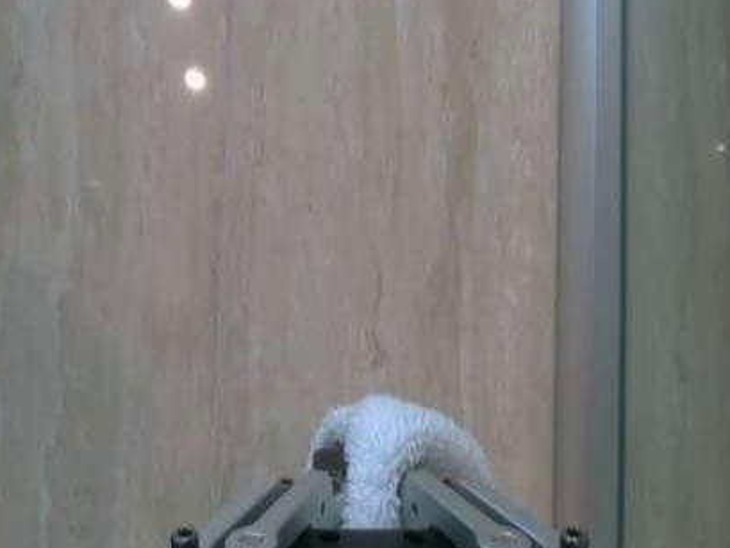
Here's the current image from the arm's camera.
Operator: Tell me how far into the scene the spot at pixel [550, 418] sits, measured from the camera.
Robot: About 44.0 centimeters from the camera.
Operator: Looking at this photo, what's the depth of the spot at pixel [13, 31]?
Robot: 37.1 centimeters from the camera.
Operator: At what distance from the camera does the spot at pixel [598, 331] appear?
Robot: It's roughly 41.3 centimeters from the lens.
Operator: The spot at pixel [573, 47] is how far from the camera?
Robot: Looks like 44.6 centimeters.
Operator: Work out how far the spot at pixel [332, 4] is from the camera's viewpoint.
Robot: 42.4 centimeters.
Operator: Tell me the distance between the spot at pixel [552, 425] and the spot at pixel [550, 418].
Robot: I'd say 0.4 centimeters.
